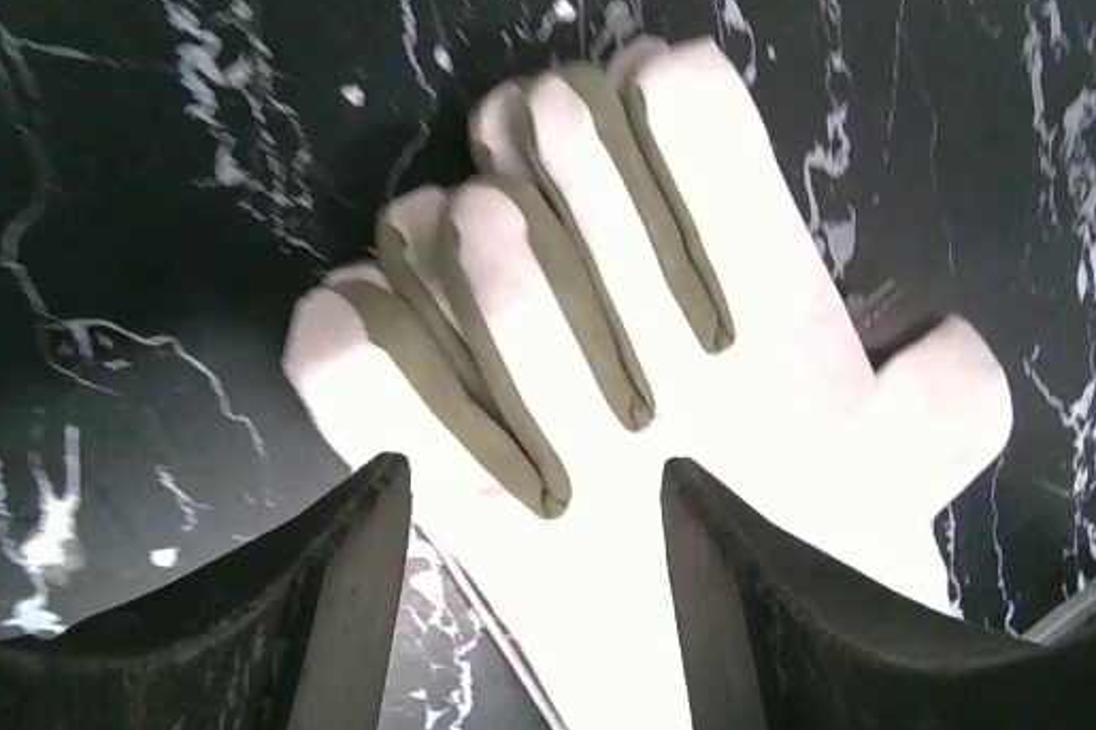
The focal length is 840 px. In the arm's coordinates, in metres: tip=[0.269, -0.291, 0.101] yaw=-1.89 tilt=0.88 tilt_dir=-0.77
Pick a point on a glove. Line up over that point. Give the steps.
Glove: pixel (613, 307)
Where the gripper would land: (412, 418)
Offset right in the image ~ 0.053 m
Offset up in the image ~ 0.027 m
Image right, in the arm's axes = (cos(yaw), sin(yaw)) = (cos(-1.89), sin(-1.89)) = (-0.314, -0.949)
Image up, in the arm's axes = (-sin(yaw), cos(yaw)) = (0.949, -0.314)
Move = offset right * image right + offset up * image up = 0.053 * (-0.314, -0.949) + 0.027 * (0.949, -0.314) = (0.009, -0.059) m
New position = tip + move = (0.269, -0.291) + (0.009, -0.059) = (0.278, -0.350) m
Length of the move = sqrt(0.009**2 + (-0.059)**2) = 0.060 m
Lined up already (within 0.02 m)? 0.060 >= 0.02, so no
